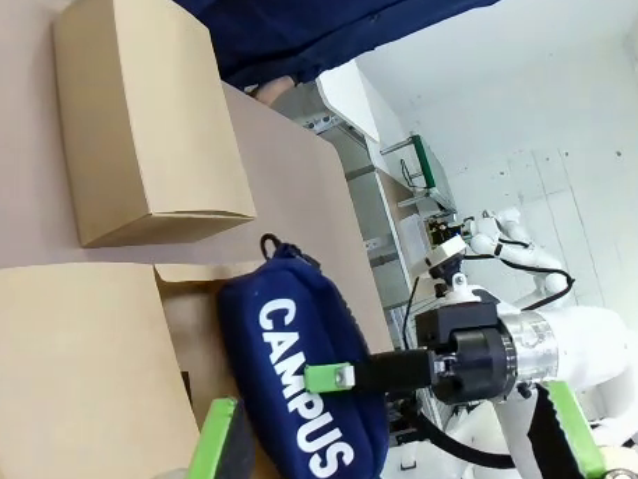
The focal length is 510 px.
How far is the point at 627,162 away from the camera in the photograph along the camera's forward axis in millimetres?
3192

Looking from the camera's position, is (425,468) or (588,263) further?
(588,263)

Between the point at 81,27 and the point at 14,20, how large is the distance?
0.236 ft

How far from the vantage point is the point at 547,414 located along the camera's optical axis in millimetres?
114

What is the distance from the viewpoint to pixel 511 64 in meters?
3.37

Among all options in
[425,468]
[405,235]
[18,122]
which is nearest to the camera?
[18,122]

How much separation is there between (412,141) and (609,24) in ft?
7.23

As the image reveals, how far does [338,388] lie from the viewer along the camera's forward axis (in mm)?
406

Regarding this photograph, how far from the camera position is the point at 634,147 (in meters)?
3.17

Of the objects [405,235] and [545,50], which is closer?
[405,235]

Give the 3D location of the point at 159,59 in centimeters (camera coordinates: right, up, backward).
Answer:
(-15.3, 17.1, -44.6)

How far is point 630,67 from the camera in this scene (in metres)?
3.19

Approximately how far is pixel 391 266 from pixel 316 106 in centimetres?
115.0

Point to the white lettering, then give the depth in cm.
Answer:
[296, 384], 40.1 cm

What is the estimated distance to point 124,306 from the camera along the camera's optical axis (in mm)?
320

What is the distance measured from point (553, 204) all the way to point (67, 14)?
3.54 meters

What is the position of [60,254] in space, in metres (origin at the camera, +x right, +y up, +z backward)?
(-0.217, -0.010, -0.388)

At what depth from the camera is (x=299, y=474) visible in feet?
1.23
